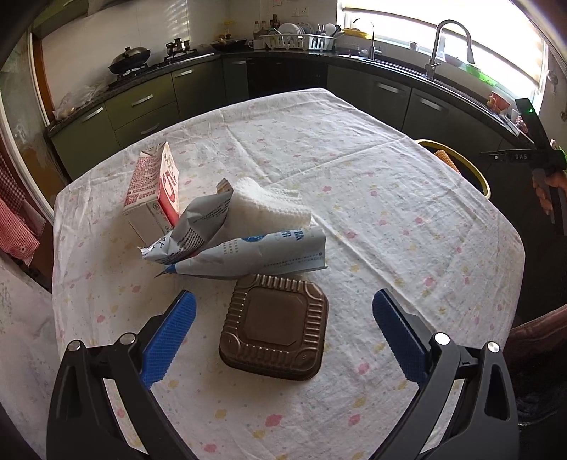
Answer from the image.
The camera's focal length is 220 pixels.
**What's the depth to the brown ribbed plastic container? In centimeters, please. Roughly is fine. It may not be in the frame, in which case answer "null".**
12 cm

**Would you say the point at (398,289) lies more than 7 cm from where the camera is? Answer yes or no.**
yes

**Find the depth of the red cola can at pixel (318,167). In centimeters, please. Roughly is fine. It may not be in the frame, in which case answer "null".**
null

**What's the depth to the point at (267,387)? In centimeters, please. Roughly is fine.**
12 cm

**Find a white cloth and give the pixel. It may not be in the frame, in which case answer "null".**
(269,209)

